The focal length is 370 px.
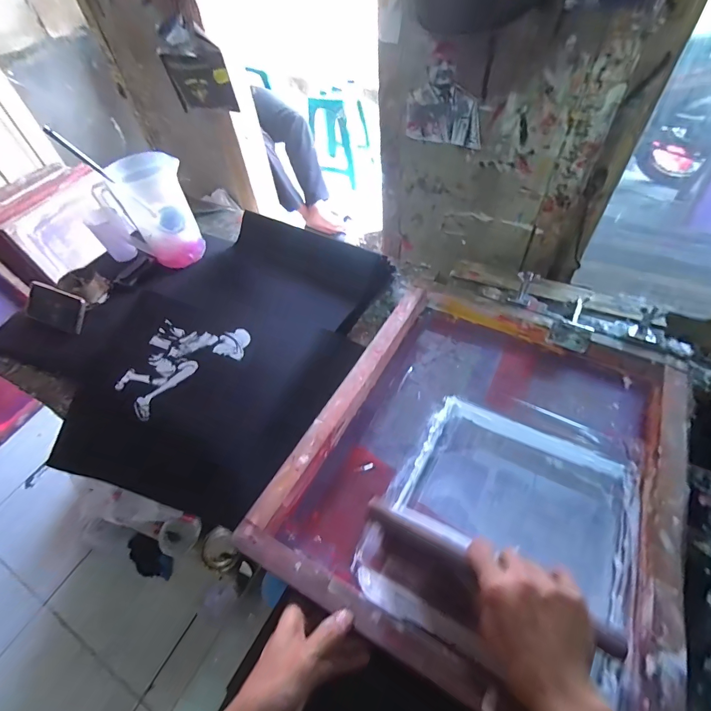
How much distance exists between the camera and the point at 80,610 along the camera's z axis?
109.9 centimetres

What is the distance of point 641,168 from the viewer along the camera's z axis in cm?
218.2

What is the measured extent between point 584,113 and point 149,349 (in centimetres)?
82.9

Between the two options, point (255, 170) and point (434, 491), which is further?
point (255, 170)

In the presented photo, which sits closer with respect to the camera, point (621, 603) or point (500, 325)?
point (621, 603)

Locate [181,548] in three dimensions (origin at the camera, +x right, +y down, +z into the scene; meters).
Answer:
(-0.472, 0.525, 1.013)

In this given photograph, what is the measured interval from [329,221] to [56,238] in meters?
1.200

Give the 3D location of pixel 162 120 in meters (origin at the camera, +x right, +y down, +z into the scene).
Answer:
(-0.525, -0.637, 1.012)

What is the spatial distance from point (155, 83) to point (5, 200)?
1.039 m

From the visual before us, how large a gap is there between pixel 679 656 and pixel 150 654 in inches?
45.35

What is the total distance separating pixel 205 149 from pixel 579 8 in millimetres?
886

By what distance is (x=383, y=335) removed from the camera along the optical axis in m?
0.648

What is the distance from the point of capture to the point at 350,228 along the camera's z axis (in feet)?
6.779

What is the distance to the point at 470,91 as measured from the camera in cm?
61.7

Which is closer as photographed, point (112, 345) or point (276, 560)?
point (276, 560)

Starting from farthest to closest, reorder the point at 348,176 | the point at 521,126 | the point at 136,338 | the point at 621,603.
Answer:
the point at 348,176
the point at 136,338
the point at 521,126
the point at 621,603

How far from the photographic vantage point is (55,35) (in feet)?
5.012

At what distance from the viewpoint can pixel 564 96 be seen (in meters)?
0.568

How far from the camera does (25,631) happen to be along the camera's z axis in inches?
42.43

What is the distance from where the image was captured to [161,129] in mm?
1034

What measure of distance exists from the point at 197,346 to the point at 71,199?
1.300 m

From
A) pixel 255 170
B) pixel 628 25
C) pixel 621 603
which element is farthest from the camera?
pixel 255 170

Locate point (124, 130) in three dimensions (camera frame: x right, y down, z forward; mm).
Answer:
(-1160, -1133, 1875)
